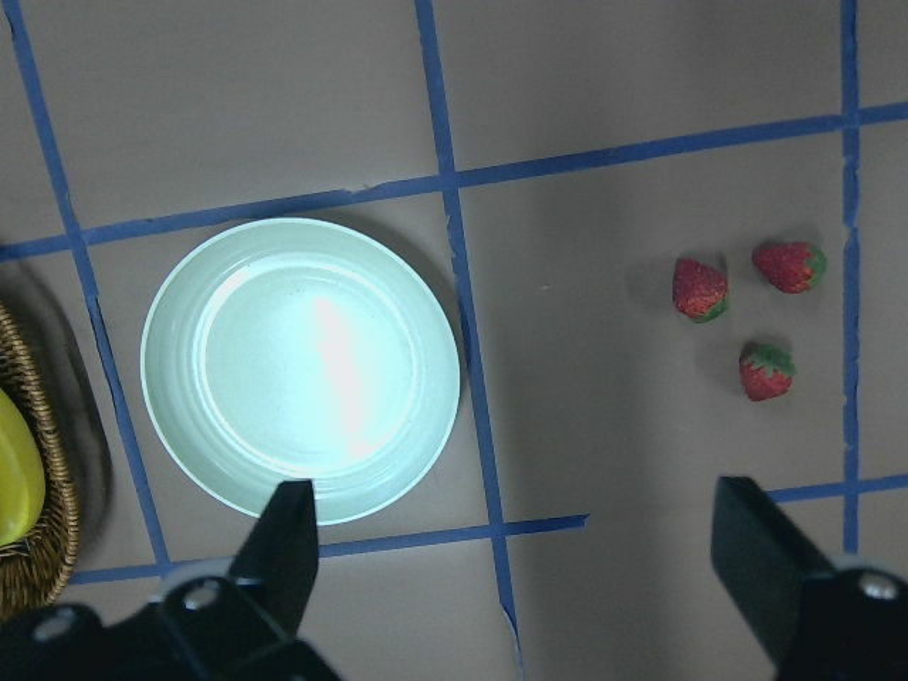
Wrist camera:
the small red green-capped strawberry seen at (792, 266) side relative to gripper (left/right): Right
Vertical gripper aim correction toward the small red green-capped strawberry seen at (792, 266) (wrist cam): Up
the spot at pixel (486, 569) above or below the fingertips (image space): Below
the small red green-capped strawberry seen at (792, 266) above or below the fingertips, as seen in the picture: Above
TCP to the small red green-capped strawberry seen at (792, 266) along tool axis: 23.9 cm
